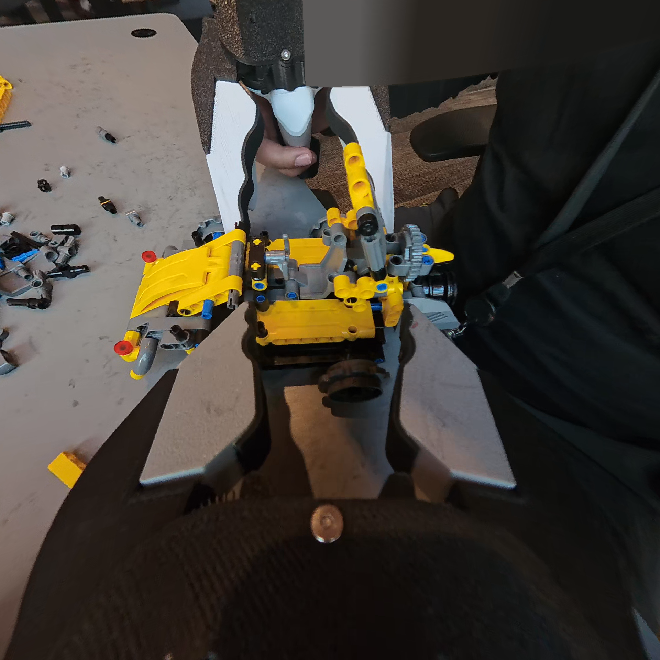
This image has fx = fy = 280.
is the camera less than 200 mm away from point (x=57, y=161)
no

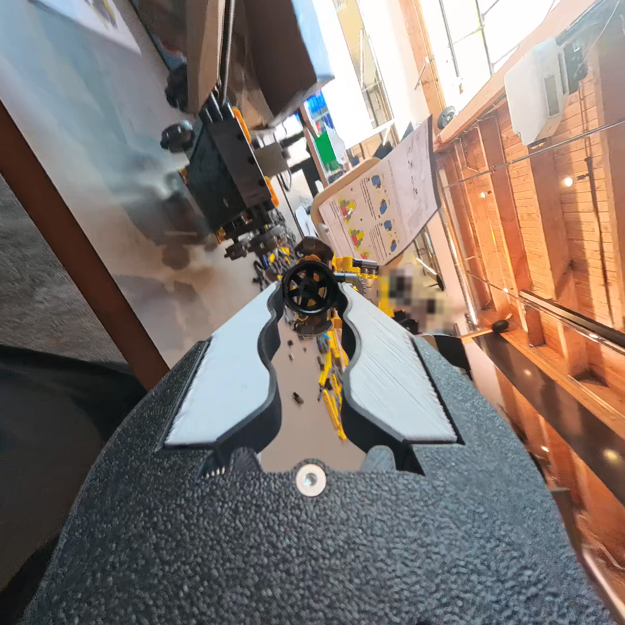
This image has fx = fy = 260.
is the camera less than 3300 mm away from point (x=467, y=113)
no

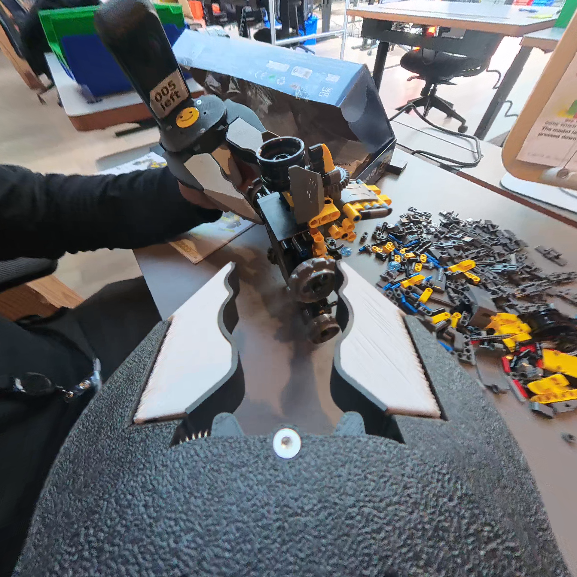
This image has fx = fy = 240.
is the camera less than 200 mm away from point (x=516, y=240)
no

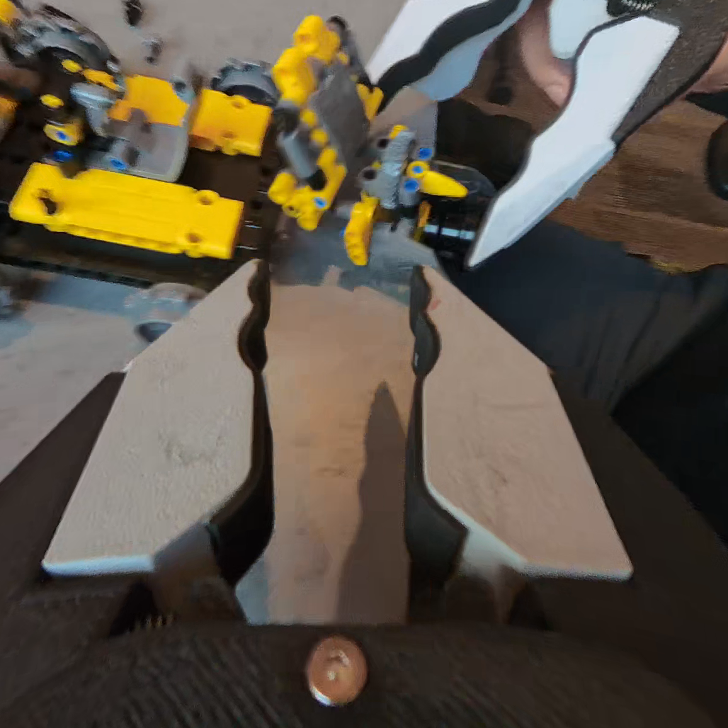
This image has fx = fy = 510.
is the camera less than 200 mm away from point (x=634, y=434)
no

